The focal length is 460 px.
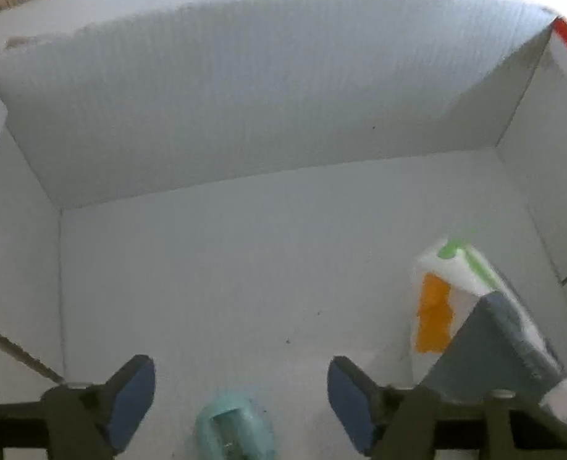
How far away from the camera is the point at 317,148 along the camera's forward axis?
0.25m

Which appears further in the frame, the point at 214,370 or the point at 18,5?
the point at 18,5

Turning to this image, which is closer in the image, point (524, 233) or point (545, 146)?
point (545, 146)

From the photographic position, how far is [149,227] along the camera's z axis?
9.24 inches

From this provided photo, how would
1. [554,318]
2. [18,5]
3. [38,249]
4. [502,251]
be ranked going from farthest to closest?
[18,5], [502,251], [554,318], [38,249]

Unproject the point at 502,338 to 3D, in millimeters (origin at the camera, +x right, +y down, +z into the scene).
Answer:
(78, 37, 146)

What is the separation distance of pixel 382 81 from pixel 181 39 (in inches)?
3.86

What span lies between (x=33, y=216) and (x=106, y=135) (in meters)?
0.05

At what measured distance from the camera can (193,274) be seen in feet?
0.73

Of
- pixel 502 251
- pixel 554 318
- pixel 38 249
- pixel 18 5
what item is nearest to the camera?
pixel 38 249

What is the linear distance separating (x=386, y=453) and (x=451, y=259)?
0.358ft

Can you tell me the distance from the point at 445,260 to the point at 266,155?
4.49 inches

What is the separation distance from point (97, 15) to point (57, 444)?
14.92 inches

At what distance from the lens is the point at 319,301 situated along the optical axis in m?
0.22

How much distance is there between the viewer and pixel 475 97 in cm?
23.2

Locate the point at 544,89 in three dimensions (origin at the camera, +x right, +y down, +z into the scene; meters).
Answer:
(0.142, -0.077, 0.214)

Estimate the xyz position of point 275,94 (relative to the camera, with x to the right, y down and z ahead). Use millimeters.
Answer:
(-3, -64, 209)

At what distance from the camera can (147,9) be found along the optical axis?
350 millimetres

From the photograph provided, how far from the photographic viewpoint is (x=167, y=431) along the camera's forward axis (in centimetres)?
18.3

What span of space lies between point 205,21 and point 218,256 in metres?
0.11

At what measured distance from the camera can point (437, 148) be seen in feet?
0.87

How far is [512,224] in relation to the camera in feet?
0.81

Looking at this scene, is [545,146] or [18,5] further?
[18,5]
